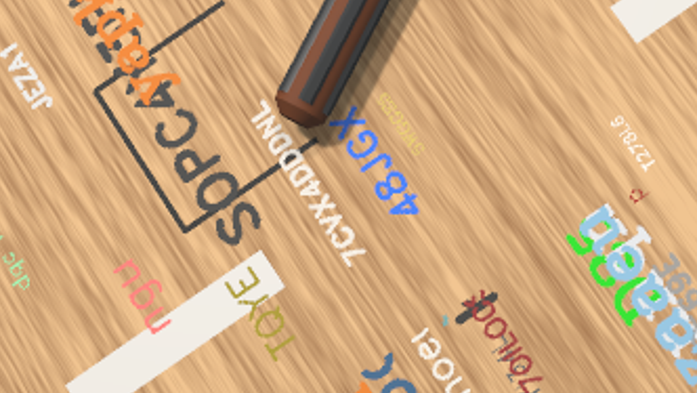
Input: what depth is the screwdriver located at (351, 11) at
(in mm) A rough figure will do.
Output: 187 mm
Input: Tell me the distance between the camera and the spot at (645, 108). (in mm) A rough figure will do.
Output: 183 mm
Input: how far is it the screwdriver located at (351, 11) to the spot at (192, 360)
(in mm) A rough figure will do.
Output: 99 mm
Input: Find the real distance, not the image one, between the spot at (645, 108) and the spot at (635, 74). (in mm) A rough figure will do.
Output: 9 mm
